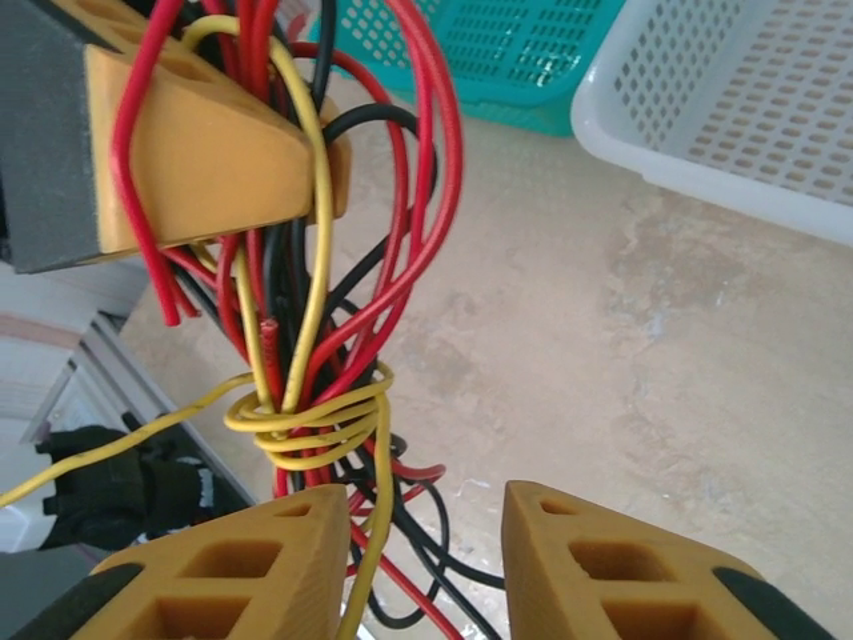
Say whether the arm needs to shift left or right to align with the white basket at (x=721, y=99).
right
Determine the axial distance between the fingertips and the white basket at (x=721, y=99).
335 mm
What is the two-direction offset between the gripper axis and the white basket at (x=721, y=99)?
right 208 mm, up 44 mm
